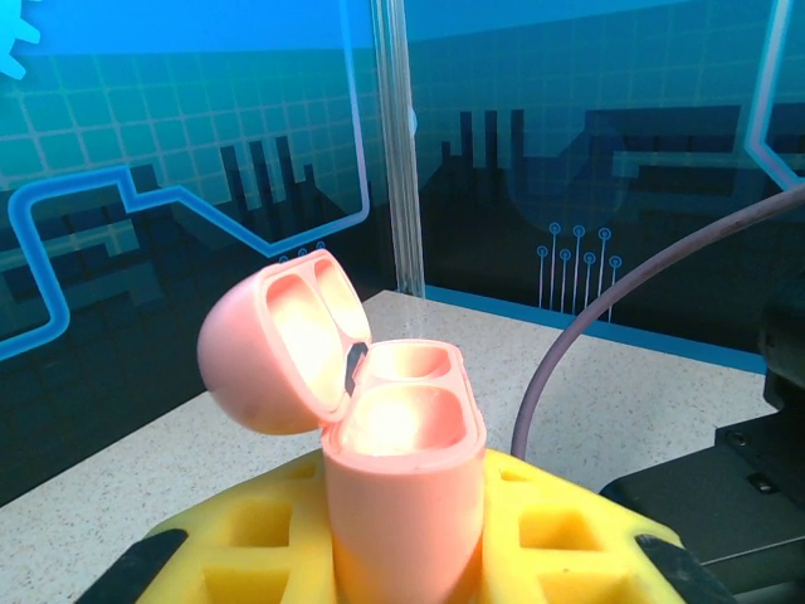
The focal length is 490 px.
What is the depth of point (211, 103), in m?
0.585
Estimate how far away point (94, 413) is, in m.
0.539
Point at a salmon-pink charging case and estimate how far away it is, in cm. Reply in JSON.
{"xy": [292, 364], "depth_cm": 5.6}
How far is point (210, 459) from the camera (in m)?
0.520
